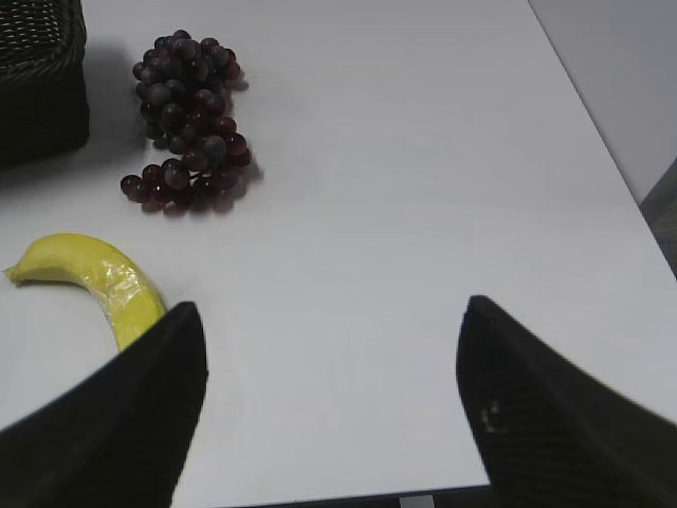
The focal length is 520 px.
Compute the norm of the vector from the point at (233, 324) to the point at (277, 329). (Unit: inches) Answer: My estimate is 1.2 in.
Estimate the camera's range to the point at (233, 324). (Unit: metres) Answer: The depth is 0.360 m.
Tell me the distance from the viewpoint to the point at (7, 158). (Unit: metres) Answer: I'd estimate 0.430 m.
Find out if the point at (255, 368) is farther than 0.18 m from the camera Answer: Yes.
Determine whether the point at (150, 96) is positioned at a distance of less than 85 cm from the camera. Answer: Yes.
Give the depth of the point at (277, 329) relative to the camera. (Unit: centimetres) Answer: Approximately 35.7 cm.
